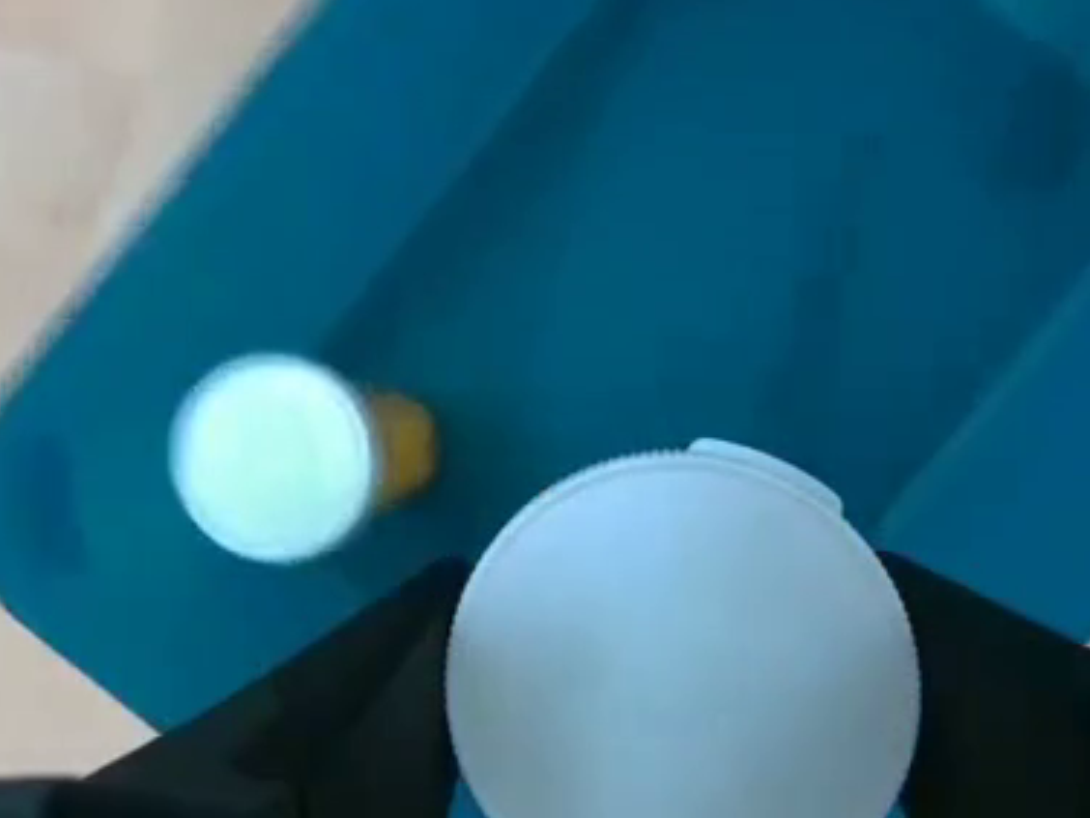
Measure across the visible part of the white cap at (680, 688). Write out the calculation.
True size ≈ 4.3 cm
Edge pixels: (457, 745), (907, 632)
Size in the image = √((907 - 457)² + (745 - 632)²) = 464 px
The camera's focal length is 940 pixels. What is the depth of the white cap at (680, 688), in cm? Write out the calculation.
Distance = focal length · true size / size in the image = 940 · 4.3 / 464 = 8.7 cm
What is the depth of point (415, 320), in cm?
18.5
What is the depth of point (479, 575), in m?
0.089
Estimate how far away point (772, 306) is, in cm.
18.3
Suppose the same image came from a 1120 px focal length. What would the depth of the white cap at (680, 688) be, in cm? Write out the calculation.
Distance = focal length · true size / size in the image = 1120 · 4.3 / 464 = 10.4 cm
